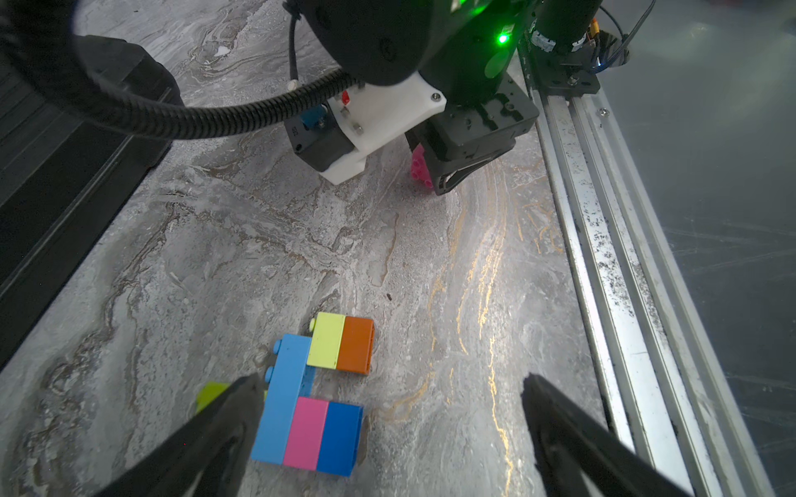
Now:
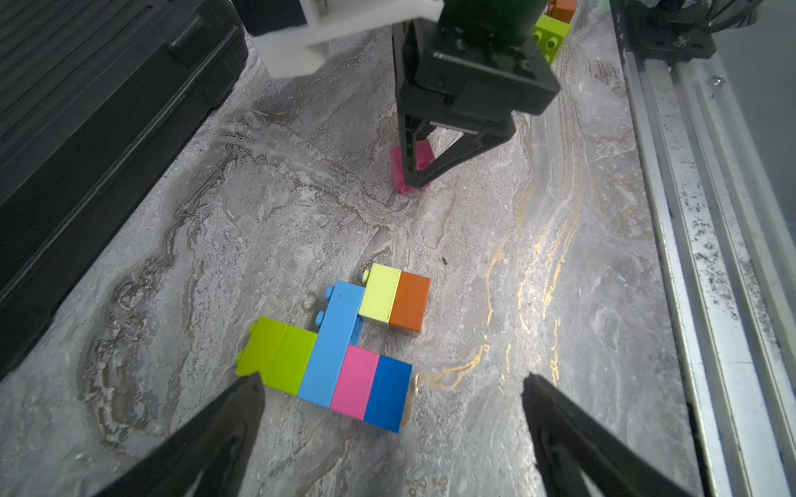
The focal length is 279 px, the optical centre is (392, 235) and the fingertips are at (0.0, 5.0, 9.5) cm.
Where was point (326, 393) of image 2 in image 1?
[278, 450]
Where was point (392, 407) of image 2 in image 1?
[343, 452]
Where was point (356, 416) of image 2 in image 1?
[309, 467]
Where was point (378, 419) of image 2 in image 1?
[330, 466]
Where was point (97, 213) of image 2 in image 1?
[21, 296]
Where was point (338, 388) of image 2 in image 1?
[289, 442]
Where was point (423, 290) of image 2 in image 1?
[367, 332]
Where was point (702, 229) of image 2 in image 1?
[602, 241]
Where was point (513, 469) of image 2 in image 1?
[463, 486]
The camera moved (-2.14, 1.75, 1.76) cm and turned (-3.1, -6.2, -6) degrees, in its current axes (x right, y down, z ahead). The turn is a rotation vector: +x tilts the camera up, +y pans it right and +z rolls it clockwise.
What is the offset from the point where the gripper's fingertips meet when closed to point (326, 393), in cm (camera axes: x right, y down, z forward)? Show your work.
In image 1: (278, 450)
Lens distortion: small
With the camera's turn undone = (278, 450) rotated by (3.1, 6.2, 6) degrees = (296, 409)
Shift in x = 296 - 326 = -30 px
Pixels from centre = 296 - 392 = -96 px
Depth = (focal length × move right - pixels from centre × move ahead) / shift = (279 × (-2.14) - (-96) × 1.76) / (-30) = (-597.06 - (-168.96)) / (-30) = -428.1 / (-30) = 14.3 cm
Right of the camera ≈ -3.4 cm
Down from the camera ≈ 7.6 cm
Offset = (right, down, depth) - fingertips = (-3.4, 7.6, 14.3) - (0.0, 5.0, 9.5) = (-3.4, 2.6, 4.8) cm
Between the fingers? no
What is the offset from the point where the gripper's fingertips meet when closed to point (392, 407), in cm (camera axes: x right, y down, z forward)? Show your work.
In image 1: (343, 452)
Lens distortion: small
With the camera's turn undone = (343, 452) rotated by (3.1, 6.2, 6) degrees = (355, 421)
Shift in x = 355 - 392 = -37 px
Pixels from centre = 355 - 392 = -37 px
Depth = (focal length × move right - pixels from centre × move ahead) / shift = (279 × (-2.14) - (-37) × 1.76) / (-37) = (-597.06 - (-65.12)) / (-37) = -531.94 / (-37) = 14.4 cm
Right of the camera ≈ 0.0 cm
Down from the camera ≈ 8.4 cm
Offset = (right, down, depth) - fingertips = (0.0, 8.4, 14.4) - (0.0, 5.0, 9.5) = (0.0, 3.4, 4.9) cm
Between the fingers? no
